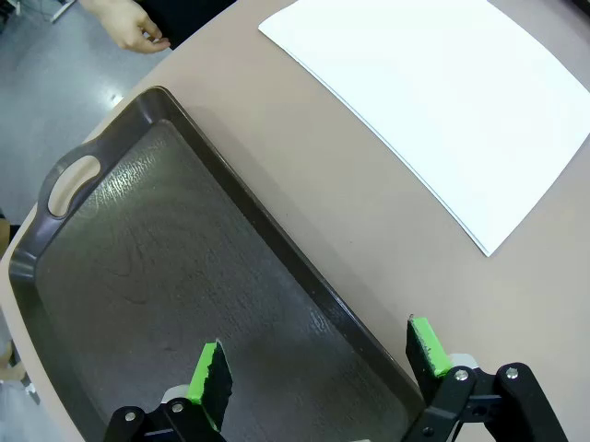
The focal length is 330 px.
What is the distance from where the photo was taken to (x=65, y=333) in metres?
0.267

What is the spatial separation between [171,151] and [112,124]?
0.257ft

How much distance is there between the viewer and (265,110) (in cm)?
27.0

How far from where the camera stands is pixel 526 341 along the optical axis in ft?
0.671

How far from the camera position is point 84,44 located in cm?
153.4

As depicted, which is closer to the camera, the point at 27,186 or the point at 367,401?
the point at 367,401

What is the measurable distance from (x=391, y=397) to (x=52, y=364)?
0.316 m

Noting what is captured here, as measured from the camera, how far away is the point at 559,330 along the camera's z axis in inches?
7.86

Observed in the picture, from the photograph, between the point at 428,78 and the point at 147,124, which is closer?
the point at 428,78

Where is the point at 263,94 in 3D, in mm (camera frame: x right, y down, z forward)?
(-28, -114, 273)

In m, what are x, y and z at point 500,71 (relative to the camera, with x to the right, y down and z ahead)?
(0.186, -0.140, 0.239)

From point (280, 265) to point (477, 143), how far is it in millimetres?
184

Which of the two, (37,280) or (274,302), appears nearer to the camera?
(274,302)

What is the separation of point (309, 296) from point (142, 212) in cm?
16.0

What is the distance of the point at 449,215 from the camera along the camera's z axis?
23.1 cm

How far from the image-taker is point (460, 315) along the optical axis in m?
0.219

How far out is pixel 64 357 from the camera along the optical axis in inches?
10.29

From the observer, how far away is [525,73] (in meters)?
0.235

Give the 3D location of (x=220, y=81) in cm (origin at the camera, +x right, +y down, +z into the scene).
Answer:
(-6.9, -13.3, 28.4)

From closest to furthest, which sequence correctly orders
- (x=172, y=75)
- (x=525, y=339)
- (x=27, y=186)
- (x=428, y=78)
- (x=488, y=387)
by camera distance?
(x=488, y=387) → (x=525, y=339) → (x=428, y=78) → (x=172, y=75) → (x=27, y=186)

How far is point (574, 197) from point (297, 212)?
0.791 ft

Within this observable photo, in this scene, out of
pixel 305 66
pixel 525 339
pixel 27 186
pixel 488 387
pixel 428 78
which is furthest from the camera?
pixel 27 186

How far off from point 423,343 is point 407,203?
0.148 m
